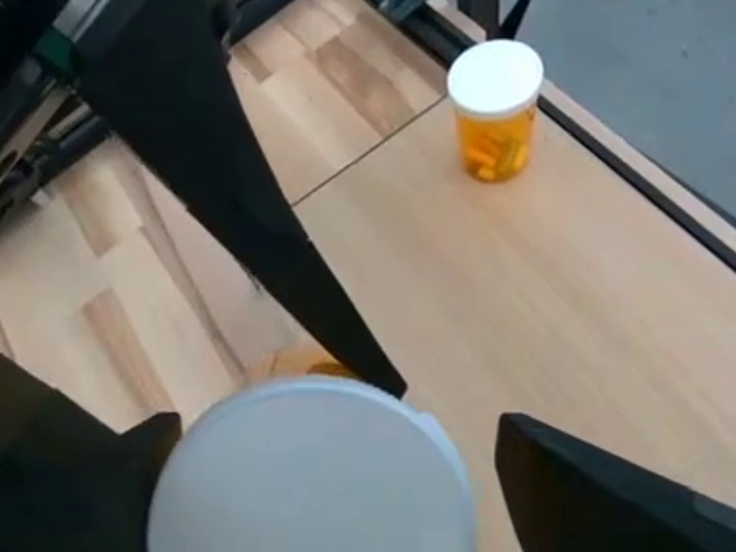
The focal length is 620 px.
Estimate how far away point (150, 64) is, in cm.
8.2
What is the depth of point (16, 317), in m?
0.488
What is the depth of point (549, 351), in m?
0.316
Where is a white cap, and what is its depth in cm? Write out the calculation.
Position in the image: (313, 516)
Opposite edges: (150, 523), (474, 523)
Apparent size = 474 - 150 = 324 px
True size ~ 4.4 cm
Depth = focal length * true size / apparent size = 620 * 4.4 / 324 = 8.4 cm
